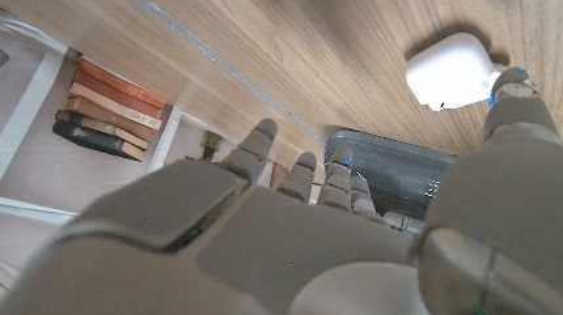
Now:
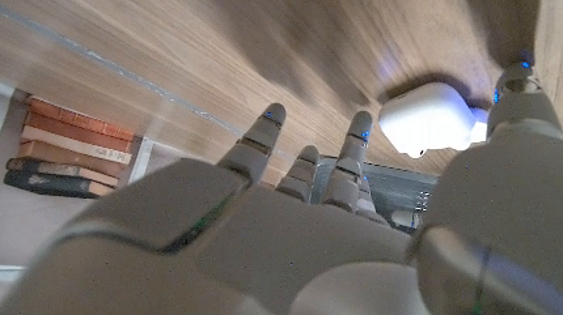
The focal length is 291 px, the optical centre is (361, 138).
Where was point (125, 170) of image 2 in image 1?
[154, 135]
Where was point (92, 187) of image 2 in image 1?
[125, 147]
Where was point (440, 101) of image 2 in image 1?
[464, 53]
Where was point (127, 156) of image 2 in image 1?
[158, 122]
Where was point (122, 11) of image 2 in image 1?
out of view
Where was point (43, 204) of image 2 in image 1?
[83, 156]
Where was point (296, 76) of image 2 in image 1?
[334, 30]
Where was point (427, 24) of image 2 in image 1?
out of view
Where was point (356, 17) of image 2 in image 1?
out of view
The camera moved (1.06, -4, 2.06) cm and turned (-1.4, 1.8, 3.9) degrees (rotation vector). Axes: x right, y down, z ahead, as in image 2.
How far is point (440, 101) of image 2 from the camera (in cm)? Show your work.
Same point in image 1: (464, 53)
Lens distortion: small, but non-square pixels can throw off triangulation
Depth by eye ≈ 15.4 cm
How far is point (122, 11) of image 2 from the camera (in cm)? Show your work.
Same point in image 1: out of view, so can't triangulate
Depth by eye ≈ 15.9 cm
